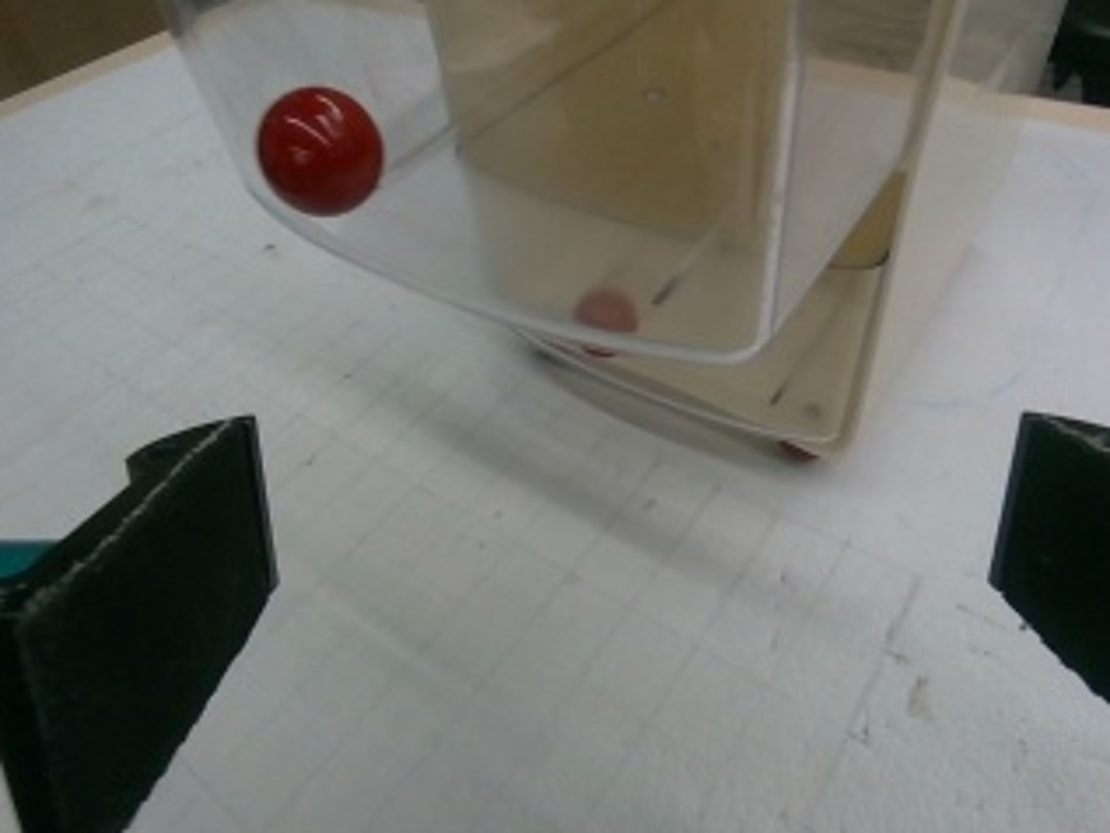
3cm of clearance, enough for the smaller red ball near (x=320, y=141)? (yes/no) Yes.
